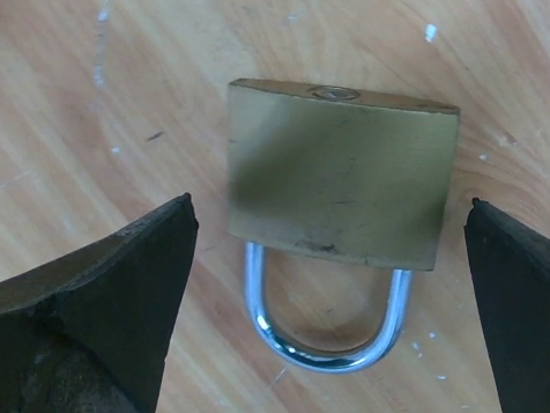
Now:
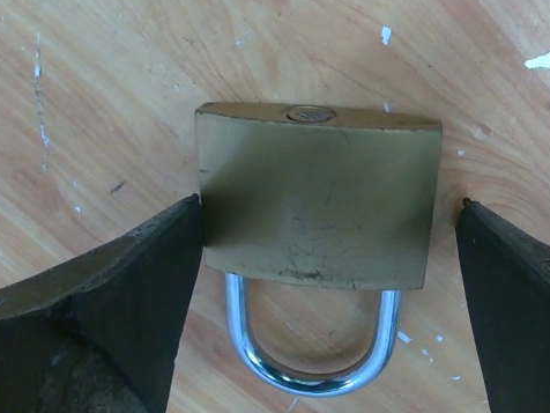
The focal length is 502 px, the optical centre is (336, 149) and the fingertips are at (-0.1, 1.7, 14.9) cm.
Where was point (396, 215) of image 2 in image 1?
[411, 196]
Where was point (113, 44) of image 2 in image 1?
[176, 1]
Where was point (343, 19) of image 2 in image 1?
[393, 11]
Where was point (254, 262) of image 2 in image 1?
[274, 231]
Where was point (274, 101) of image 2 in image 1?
[314, 80]
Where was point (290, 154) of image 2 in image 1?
[313, 128]
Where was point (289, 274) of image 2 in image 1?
[305, 246]
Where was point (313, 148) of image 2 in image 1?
[335, 124]
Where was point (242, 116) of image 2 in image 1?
[272, 90]
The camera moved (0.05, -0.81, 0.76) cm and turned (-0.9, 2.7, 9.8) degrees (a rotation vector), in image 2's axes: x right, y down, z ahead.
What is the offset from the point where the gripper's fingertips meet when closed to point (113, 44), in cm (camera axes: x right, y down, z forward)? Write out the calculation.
In image 1: (176, 1)
Lens distortion: small
Corrected for the turn = (176, 1) rotated by (0.9, -2.7, -9.8) degrees = (125, 22)
Disparity in y = 22 - 44 = -22 px
Pixels from centre = 22 - 149 = -127 px
Depth = (focal length × move down - pixels from centre × move ahead) / disparity = (502 × (-0.81) - (-127) × 0.76) / (-22) = (-406.62 - (-96.52)) / (-22) = -310.1 / (-22) = 14.1 cm
Right of the camera = (x - centre x) × depth / focal length = (113 - 336) × 14.1 / 502 = -6.3 cm
Down from the camera = (y - centre y) × depth / focal length = (44 - 149) × 14.1 / 502 = -2.9 cm
Offset = (right, down, depth) - fingertips = (-6.3, -2.9, 14.1) - (-0.1, 1.7, 14.9) = (-6.2, -4.6, -0.8) cm
Between the fingers? no
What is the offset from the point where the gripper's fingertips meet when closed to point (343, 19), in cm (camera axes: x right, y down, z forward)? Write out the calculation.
In image 1: (393, 11)
Lens distortion: small
Corrected for the turn = (393, 11) rotated by (0.9, -2.7, -9.8) degrees = (344, -3)
Disparity in y = -3 - 19 = -22 px
Pixels from centre = -3 - 149 = -152 px
Depth = (focal length × move down - pixels from centre × move ahead) / disparity = (502 × (-0.81) - (-152) × 0.76) / (-22) = (-406.62 - (-115.52)) / (-22) = -291.1 / (-22) = 13.2 cm
Right of the camera = (x - centre x) × depth / focal length = (343 - 336) × 13.2 / 502 = 0.2 cm
Down from the camera = (y - centre y) × depth / focal length = (19 - 149) × 13.2 / 502 = -3.4 cm
Offset = (right, down, depth) - fingertips = (0.2, -3.4, 13.2) - (-0.1, 1.7, 14.9) = (0.3, -5.1, -1.7) cm
Between the fingers? no
